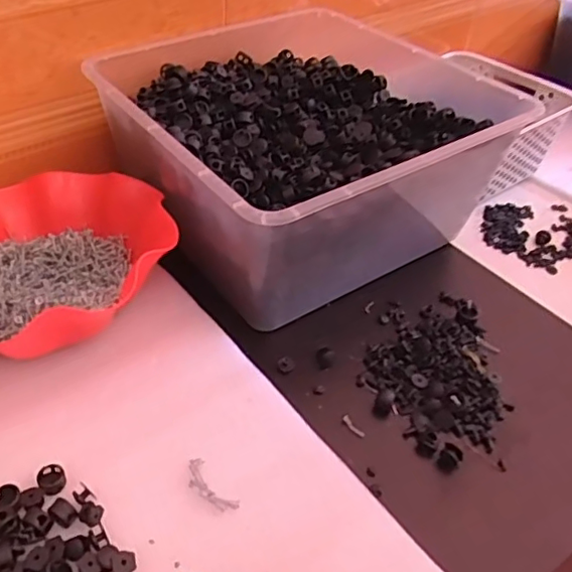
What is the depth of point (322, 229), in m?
0.492
